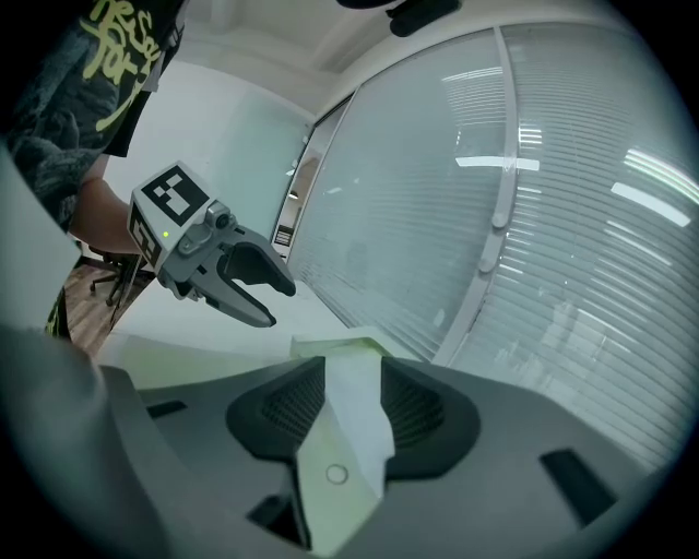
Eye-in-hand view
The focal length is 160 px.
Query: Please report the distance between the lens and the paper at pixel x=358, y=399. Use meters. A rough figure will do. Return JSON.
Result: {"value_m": 0.22}
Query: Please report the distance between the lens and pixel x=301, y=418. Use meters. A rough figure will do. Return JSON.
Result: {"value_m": 0.07}
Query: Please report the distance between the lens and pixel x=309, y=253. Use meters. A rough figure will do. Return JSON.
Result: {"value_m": 0.87}
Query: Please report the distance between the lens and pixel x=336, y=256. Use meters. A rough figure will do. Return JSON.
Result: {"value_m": 0.66}
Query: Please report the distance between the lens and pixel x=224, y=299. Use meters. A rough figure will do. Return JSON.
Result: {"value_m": 0.13}
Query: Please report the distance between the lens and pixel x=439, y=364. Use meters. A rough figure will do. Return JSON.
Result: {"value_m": 0.27}
